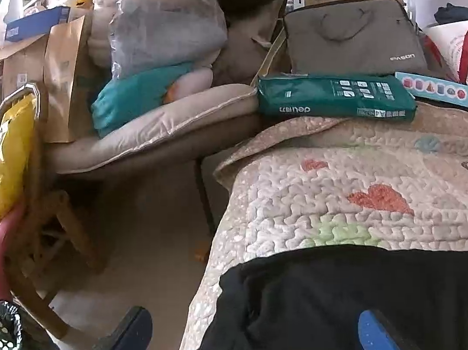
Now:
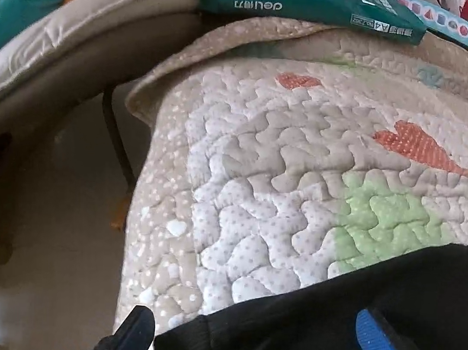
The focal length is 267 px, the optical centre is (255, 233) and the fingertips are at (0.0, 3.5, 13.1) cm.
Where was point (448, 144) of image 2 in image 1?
[412, 195]
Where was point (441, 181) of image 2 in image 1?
[385, 217]
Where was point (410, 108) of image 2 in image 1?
[388, 174]
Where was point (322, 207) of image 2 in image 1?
[305, 231]
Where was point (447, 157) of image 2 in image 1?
[405, 204]
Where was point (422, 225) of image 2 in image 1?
[362, 240]
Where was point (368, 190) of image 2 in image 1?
[332, 223]
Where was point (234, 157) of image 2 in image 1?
[268, 208]
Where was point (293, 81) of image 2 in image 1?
[310, 166]
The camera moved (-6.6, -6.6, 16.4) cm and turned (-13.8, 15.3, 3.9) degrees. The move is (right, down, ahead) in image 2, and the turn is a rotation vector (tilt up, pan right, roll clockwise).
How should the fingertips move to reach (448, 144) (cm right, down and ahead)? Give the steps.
In image 1: (412, 195)
Lens distortion: too large to triangulate
Estimated depth ≈ 20.7 cm
Right of the camera ≈ 19.6 cm
Down from the camera ≈ -9.1 cm
From the fingertips = (right, down, depth) - fingertips = (19.6, -9.1, 20.7) - (0.0, 3.5, 13.1) = (19.6, -12.6, 7.6) cm
Between the fingers? no
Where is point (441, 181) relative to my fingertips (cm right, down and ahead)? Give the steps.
In image 1: (385, 217)
Lens distortion: too large to triangulate
Estimated depth ≈ 17.1 cm
Right of the camera ≈ 14.8 cm
Down from the camera ≈ -4.2 cm
From the fingertips = (right, down, depth) - fingertips = (14.8, -4.2, 17.1) - (0.0, 3.5, 13.1) = (14.8, -7.7, 4.0) cm
Between the fingers? no
